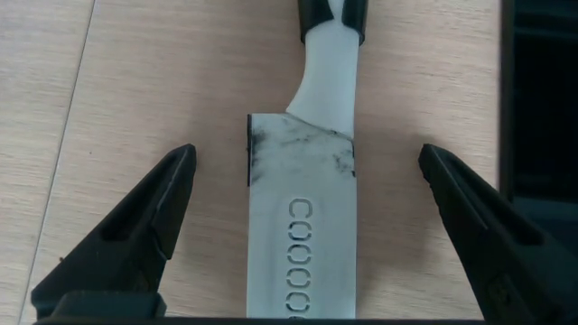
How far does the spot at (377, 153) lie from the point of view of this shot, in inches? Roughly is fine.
6

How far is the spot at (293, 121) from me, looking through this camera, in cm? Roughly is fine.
13

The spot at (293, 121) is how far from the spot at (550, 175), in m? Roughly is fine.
0.13

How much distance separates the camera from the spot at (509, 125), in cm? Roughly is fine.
15

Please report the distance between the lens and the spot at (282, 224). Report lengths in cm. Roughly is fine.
12

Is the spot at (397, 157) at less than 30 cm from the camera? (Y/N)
Y.

